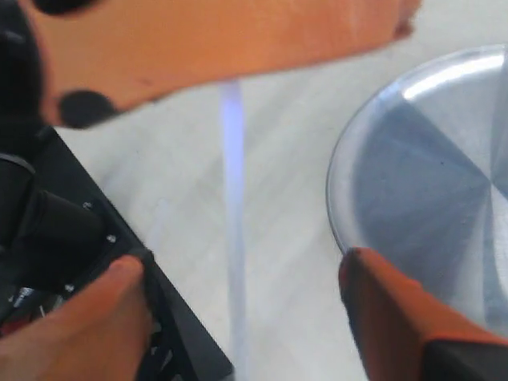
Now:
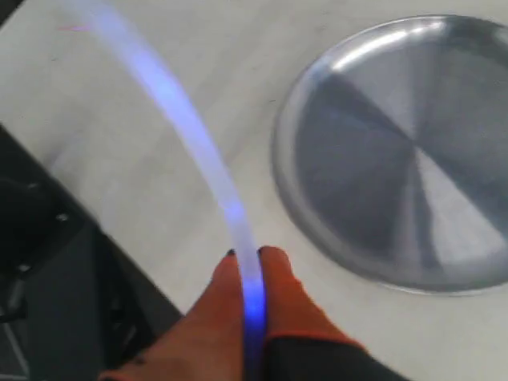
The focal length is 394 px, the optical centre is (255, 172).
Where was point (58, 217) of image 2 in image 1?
[107, 238]
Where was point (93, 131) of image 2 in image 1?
[145, 151]
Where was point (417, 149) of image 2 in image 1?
[492, 189]
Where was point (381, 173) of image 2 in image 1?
[448, 212]
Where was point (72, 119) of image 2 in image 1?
[126, 138]
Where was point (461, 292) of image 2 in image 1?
out of view
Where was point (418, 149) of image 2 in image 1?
[493, 189]
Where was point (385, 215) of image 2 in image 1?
[451, 259]
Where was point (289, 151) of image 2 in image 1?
[344, 183]
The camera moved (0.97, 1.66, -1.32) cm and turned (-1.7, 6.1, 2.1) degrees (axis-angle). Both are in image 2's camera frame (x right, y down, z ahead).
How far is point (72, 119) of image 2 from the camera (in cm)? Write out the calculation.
Match in image 1: (126, 138)
Lens distortion: small
With the camera's turn undone = (126, 138) rotated by (1.7, -6.1, -2.1) degrees = (76, 130)
Disparity in y = 130 − 119 = 11 px
Pixels from centre = 130 − 172 = -42 px
Depth = (focal length × move down − pixels from centre × move ahead) / disparity = (394 × 1.66 − (-42) × (-1.32)) / 11 = (654.04 − 55.44) / 11 = 598.6 / 11 = 54.4 cm
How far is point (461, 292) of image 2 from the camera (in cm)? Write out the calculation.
Match in image 1: out of view, so can't triangulate
Depth by eye ≈ 28.4 cm
